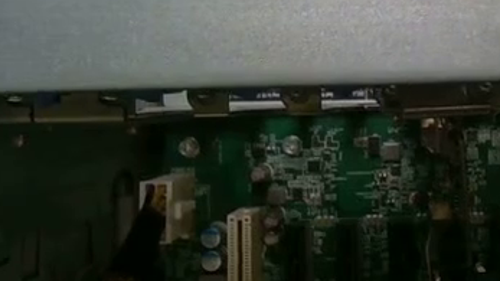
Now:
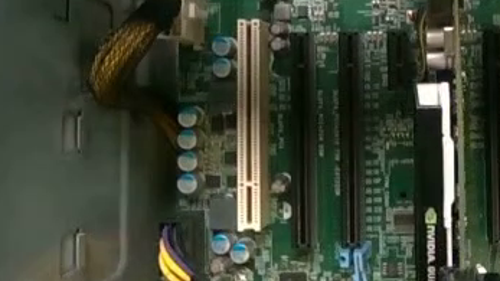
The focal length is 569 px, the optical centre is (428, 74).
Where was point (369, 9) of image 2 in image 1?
[369, 191]
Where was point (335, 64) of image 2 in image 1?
[332, 251]
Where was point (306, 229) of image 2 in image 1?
out of view
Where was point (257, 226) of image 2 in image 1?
out of view
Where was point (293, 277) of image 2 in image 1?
out of view
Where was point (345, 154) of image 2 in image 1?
out of view
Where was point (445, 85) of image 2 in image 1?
out of view
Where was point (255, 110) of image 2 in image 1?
out of view
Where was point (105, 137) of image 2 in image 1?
out of view
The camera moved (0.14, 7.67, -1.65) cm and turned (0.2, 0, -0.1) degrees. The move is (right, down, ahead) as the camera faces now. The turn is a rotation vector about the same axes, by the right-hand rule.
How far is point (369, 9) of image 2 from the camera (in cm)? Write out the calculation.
In image 1: (369, 191)
Lens distortion: small
Corrected for the turn = (369, 191) rotated by (-0.2, 0, 0.1) degrees = (369, 193)
Disparity in y = 193 - 9 = 184 px
Pixels from centre = 193 - 74 = 119 px
Depth = (focal length * move down - pixels from centre * move ahead) / disparity = (569 * 7.67 - 119 * (-1.65)) / 184 = (4364.23 - (-196.35)) / 184 = 4560.58 / 184 = 24.8 cm
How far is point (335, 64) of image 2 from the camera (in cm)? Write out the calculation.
In image 1: (332, 251)
Lens distortion: small
Corrected for the turn = (332, 251) rotated by (-0.2, 0, 0.1) degrees = (332, 253)
Disparity in y = 253 - 64 = 189 px
Pixels from centre = 253 - 74 = 179 px
Depth = (focal length * move down - pixels from centre * move ahead) / disparity = (569 * 7.67 - 179 * (-1.65)) / 189 = (4364.23 - (-295.35)) / 189 = 4659.58 / 189 = 24.7 cm
